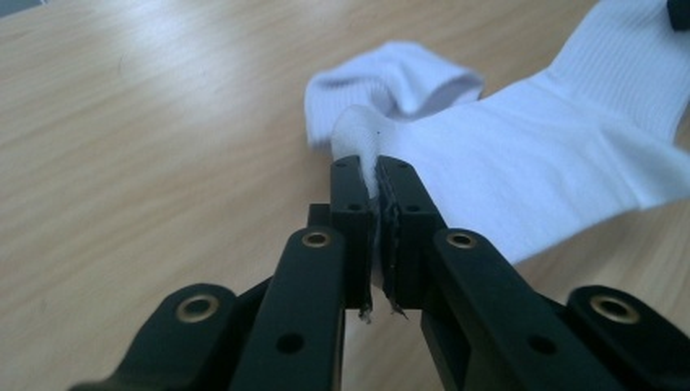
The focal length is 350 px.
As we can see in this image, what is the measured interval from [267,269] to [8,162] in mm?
185

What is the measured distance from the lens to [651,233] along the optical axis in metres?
0.192

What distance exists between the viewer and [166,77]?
264 mm

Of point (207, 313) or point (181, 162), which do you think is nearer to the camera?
point (207, 313)

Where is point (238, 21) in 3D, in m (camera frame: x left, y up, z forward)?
(0.092, 0.150, 0.304)

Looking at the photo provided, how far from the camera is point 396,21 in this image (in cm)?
30.2

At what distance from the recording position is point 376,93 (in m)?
0.217

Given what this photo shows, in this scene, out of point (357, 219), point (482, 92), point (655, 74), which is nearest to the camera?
point (357, 219)

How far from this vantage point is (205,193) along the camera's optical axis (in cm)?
20.7

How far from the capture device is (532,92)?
19.2cm

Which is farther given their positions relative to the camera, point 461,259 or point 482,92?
point 482,92

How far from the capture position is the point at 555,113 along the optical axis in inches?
7.23

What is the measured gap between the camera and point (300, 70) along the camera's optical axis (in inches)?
10.50

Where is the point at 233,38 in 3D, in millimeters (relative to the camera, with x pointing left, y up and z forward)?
(92, 130, 290)

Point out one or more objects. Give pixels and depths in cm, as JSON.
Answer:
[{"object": "sock", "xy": [523, 163], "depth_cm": 16.7}]

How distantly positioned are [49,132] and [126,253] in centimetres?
11.8

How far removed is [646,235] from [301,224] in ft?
0.619

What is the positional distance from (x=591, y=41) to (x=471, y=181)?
121 mm
